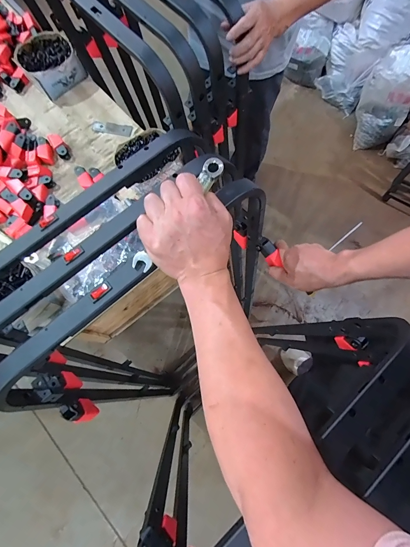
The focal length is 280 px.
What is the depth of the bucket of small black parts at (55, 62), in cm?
84.3
